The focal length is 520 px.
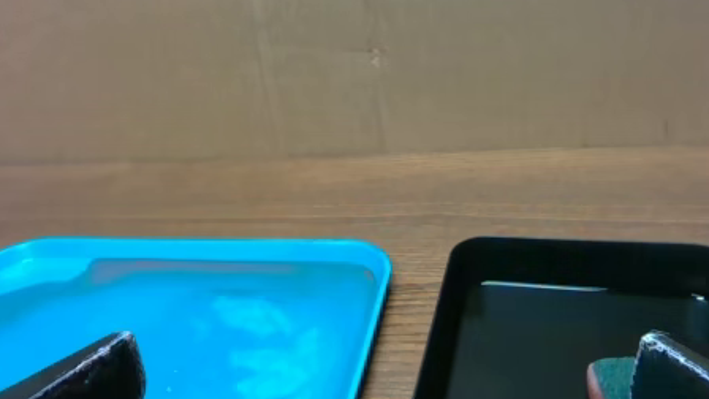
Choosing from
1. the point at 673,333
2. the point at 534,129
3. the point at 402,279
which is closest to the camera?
the point at 673,333

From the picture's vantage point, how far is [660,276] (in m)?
0.34

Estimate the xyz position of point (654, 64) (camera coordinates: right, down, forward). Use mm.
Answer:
(316, -142, 514)

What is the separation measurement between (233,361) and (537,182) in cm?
34.2

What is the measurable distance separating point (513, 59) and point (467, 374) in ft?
1.21

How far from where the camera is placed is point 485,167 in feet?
1.88

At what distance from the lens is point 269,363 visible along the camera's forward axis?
0.36 meters

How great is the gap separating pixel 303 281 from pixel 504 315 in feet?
0.55

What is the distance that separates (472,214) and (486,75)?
0.18m

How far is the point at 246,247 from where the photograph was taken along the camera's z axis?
47.8 centimetres

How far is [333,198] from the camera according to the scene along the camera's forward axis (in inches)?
22.23

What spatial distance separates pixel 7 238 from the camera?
1.991 ft

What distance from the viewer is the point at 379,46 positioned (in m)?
0.59

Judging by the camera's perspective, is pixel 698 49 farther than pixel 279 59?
No

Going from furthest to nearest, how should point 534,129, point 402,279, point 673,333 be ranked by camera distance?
point 534,129 → point 402,279 → point 673,333

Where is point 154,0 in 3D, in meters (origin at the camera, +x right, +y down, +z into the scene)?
(-0.248, -0.247, 0.639)

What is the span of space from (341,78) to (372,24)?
7.7 centimetres

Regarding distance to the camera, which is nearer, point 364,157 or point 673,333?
point 673,333

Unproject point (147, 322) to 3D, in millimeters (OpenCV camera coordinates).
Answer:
(-162, 96, 419)

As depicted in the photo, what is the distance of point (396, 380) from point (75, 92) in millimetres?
645

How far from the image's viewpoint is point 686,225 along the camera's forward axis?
0.42 metres

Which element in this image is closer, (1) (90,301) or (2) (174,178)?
(1) (90,301)

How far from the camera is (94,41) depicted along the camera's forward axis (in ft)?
2.27
